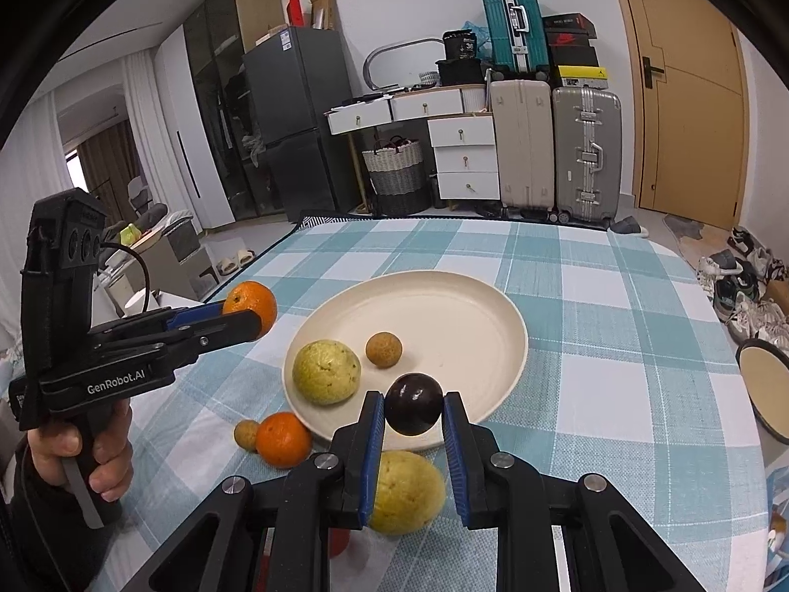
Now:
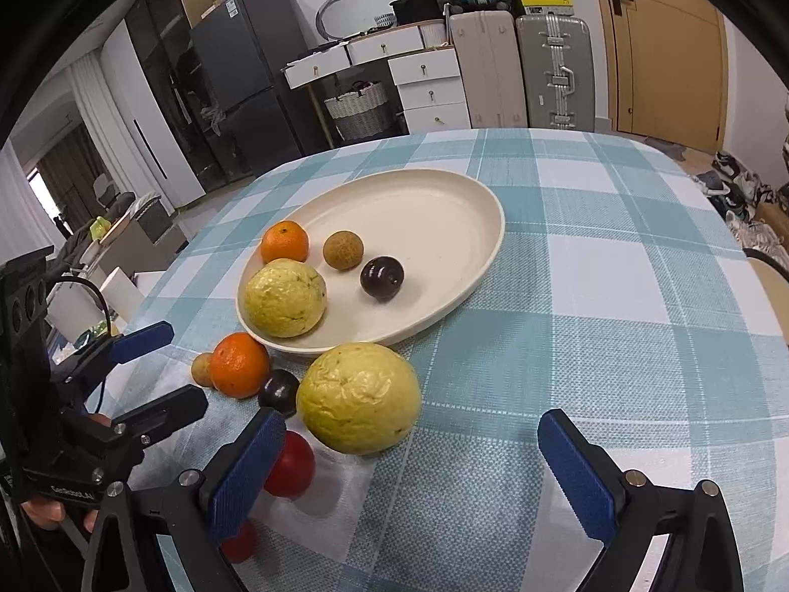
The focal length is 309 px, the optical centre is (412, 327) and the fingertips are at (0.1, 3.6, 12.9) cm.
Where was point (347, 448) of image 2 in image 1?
[384, 530]
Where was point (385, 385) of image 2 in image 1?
[423, 491]
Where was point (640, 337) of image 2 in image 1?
[625, 454]
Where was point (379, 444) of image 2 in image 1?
[410, 529]
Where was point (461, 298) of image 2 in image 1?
[484, 419]
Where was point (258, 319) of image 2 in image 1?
[304, 389]
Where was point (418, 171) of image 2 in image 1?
[453, 275]
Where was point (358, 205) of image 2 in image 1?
[397, 297]
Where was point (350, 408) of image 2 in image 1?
[395, 506]
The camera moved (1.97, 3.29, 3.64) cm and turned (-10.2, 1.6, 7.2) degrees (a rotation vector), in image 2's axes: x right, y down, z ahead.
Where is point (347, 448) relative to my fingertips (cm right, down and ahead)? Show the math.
In image 1: (384, 530)
Lens distortion: too large to triangulate
Depth ≈ 11.4 cm
Right of the camera ≈ -2.6 cm
Down from the camera ≈ 4.8 cm
Offset = (right, down, depth) − fingertips = (-2.6, 4.8, 11.4) − (0.1, 3.6, 12.9) = (-2.7, 1.2, -1.5) cm
Is that point where the fingertips would close? maybe
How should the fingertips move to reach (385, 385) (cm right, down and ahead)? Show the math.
In image 1: (423, 491)
Lens distortion: too large to triangulate
Depth ≈ 11.4 cm
Right of the camera = (x − centre x) × depth / focal length = (385 − 412) × 11.4 / 309 = -1.0 cm
Down from the camera = (y − centre y) × depth / focal length = (385 − 327) × 11.4 / 309 = 2.1 cm
Offset = (right, down, depth) − fingertips = (-1.0, 2.1, 11.4) − (0.1, 3.6, 12.9) = (-1.1, -1.5, -1.5) cm
Is that point where the fingertips would close? no
